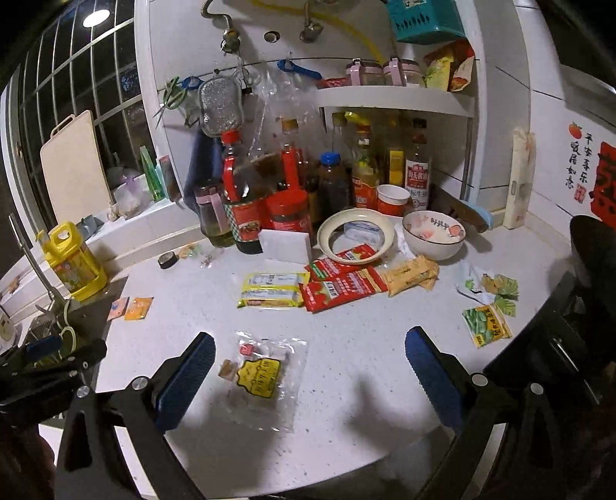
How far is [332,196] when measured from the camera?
48.1cm

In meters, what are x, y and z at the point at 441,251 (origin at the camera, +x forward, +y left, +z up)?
(0.360, -0.224, 0.026)

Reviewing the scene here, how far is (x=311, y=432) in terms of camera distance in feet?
0.709

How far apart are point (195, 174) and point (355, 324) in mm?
453

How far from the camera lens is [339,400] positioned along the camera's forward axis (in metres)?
0.244

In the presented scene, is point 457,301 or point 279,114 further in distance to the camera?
point 279,114

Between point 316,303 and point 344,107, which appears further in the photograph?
point 344,107

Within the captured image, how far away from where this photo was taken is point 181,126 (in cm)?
41.0

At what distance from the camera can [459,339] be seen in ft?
0.902

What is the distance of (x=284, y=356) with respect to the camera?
301mm

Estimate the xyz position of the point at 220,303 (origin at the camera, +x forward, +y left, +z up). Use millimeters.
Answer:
(391, 158, -64)

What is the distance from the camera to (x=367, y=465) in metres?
0.178

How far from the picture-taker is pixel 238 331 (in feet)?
1.119

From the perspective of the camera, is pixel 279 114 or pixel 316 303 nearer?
pixel 316 303

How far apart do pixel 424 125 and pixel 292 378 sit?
51.7 centimetres

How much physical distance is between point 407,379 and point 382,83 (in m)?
0.505

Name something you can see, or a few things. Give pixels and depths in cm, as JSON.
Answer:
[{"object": "bowl", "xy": [432, 232], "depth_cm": 44.2}, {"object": "yellow packet", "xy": [273, 294], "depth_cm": 37.5}, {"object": "yellow label", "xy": [264, 375], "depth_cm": 27.2}, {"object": "tape roll", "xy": [355, 234], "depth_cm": 48.5}]

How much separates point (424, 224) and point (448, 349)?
27.4cm
